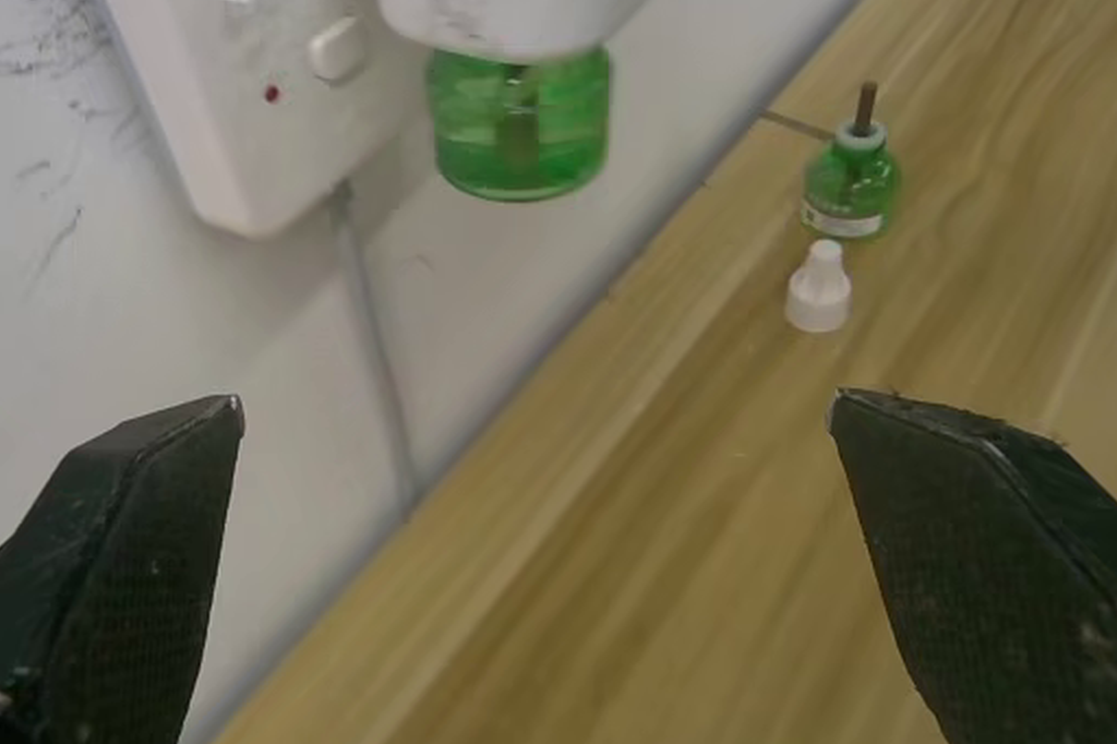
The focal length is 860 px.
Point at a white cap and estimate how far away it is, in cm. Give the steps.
Pixel: (819, 289)
Edge pixels: (818, 241), (818, 332)
Size in pixels = 332 - 241 = 91 px
Actual size: about 4.2 cm
Depth = focal length * actual size / size in pixels = 860 * 4.2 / 91 = 39.7 cm
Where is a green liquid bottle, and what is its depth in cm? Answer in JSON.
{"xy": [518, 121], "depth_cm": 18.6}
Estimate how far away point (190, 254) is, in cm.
23.4
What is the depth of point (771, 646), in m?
0.310
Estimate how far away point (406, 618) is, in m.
0.343
